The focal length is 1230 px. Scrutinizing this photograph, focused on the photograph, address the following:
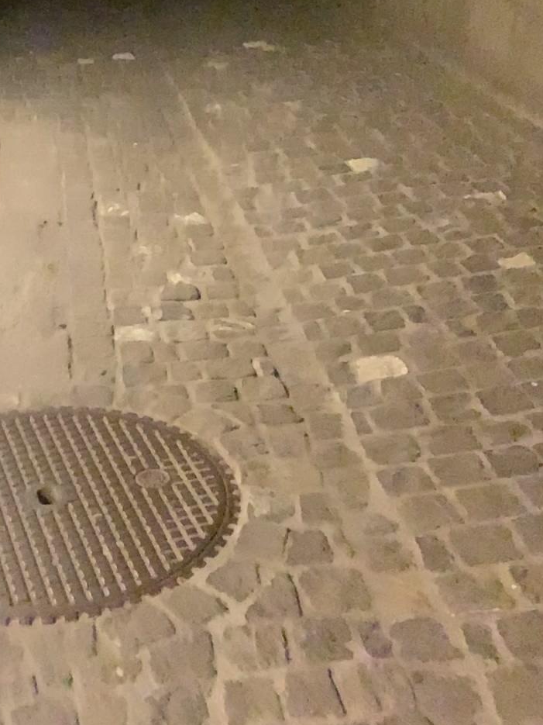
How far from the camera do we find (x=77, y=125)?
4425mm

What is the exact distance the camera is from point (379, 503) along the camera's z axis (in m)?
2.34

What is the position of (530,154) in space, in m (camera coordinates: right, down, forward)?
(0.85, -0.68, 4.05)

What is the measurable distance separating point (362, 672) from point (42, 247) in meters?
1.86

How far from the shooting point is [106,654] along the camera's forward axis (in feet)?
6.43

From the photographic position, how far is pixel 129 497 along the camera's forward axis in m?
2.35

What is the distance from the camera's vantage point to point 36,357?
112 inches

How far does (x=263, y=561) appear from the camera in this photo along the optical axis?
7.16ft

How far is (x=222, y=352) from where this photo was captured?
288cm

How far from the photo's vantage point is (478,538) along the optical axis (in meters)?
2.23

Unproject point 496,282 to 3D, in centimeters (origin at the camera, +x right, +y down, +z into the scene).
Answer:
(57, -21, 317)

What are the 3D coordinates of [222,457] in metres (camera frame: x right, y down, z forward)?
(-0.10, 0.19, 2.48)

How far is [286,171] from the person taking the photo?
399 centimetres
